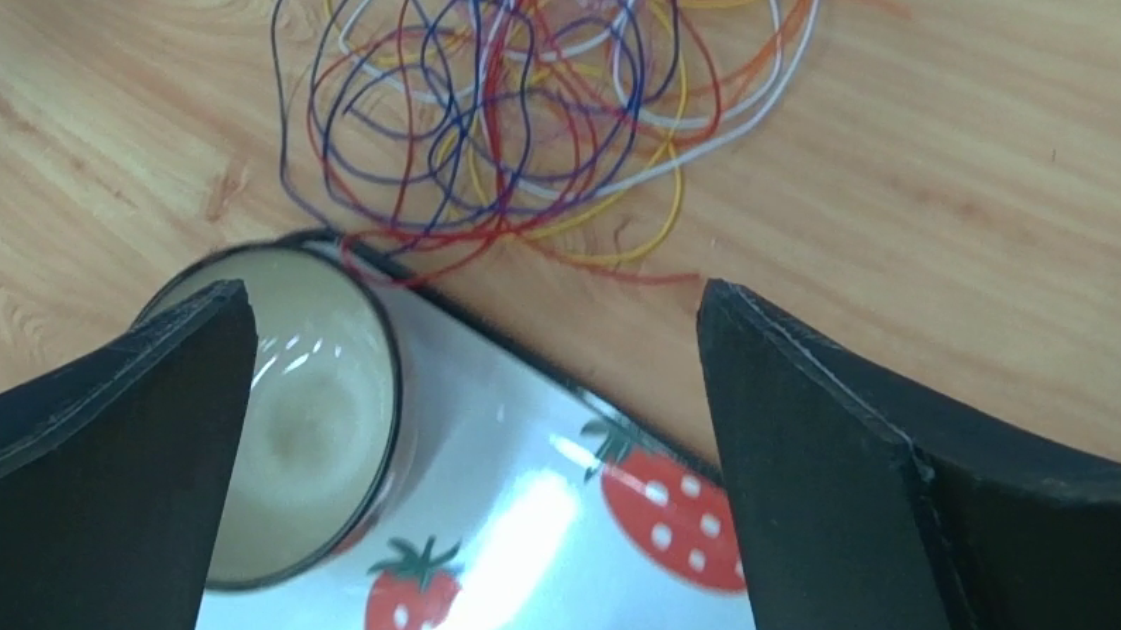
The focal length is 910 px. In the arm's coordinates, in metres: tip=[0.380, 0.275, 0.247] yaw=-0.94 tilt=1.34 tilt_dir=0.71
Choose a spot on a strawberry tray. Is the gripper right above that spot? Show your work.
Strawberry tray: pixel (535, 591)
Where the gripper would land: (659, 491)
Error right in the image ≈ -0.050 m
Error up in the image ≈ -0.034 m
Image right, in the arm's axes = (cos(yaw), sin(yaw)) = (cos(-0.94), sin(-0.94)) = (0.590, -0.808)
Image up, in the arm's axes = (-sin(yaw), cos(yaw)) = (0.808, 0.590)
Move = error right × image right + error up × image up = -0.050 × (0.590, -0.808) + (-0.034) × (0.808, 0.590) = (-0.057, 0.020) m
Goal = tip + move = (0.380, 0.275) + (-0.057, 0.020) = (0.323, 0.295) m
Distance to move = √((-0.057)² + 0.020²) = 0.060 m
Lined up (within 0.02 m)? 0.060 ≥ 0.02, so no
